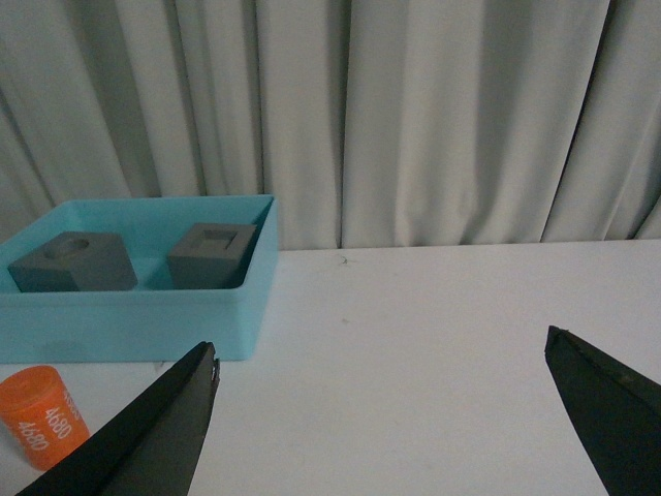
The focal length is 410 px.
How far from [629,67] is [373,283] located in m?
0.415

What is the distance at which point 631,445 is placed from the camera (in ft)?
0.249

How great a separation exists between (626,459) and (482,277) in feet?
1.760

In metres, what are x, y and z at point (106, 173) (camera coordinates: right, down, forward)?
(-0.322, -0.115, 0.586)

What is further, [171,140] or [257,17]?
[171,140]

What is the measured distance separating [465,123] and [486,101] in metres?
0.038

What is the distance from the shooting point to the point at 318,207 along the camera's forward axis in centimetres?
61.8

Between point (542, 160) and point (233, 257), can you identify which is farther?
point (542, 160)

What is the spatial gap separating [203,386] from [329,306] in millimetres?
451

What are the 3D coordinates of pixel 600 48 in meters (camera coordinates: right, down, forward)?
(0.329, -0.250, 0.498)

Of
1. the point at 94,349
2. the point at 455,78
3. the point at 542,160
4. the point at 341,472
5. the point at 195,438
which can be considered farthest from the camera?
the point at 542,160

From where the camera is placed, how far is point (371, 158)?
56.6 cm

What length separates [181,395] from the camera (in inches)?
3.17

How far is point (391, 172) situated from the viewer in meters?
0.577

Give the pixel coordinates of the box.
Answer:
(135,326)

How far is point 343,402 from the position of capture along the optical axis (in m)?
0.410

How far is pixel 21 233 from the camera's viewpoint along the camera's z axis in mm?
506

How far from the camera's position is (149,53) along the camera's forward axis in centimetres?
48.7
